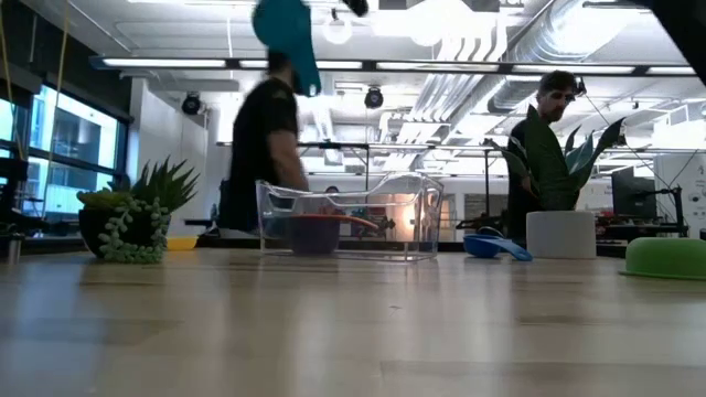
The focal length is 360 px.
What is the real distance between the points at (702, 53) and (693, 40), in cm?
1.7
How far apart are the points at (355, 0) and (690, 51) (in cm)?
39.8
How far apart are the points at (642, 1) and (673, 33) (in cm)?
5.1
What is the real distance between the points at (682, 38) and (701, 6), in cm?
3.3
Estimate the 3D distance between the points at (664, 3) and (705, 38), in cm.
5.8
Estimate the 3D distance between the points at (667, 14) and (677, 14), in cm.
1.1
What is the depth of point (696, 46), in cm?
39.1
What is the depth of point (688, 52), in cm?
40.1
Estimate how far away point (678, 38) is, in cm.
40.4
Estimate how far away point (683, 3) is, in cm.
38.2
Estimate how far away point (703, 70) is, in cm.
39.6
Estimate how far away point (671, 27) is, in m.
0.406
